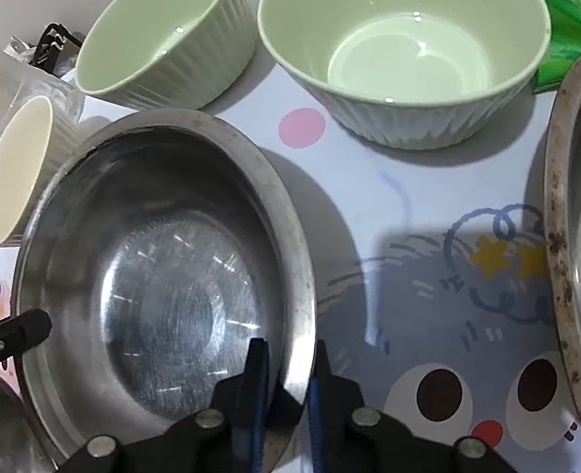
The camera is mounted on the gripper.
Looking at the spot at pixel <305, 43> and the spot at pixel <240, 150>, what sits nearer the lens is the spot at pixel <240, 150>.
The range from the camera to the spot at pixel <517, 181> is 13.4cm.
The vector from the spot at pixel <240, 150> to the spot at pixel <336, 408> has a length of 9.1cm.
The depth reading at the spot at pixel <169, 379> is 16.7cm.
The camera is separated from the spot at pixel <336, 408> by 8.2cm.
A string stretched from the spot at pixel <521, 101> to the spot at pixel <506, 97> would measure 6.6cm.
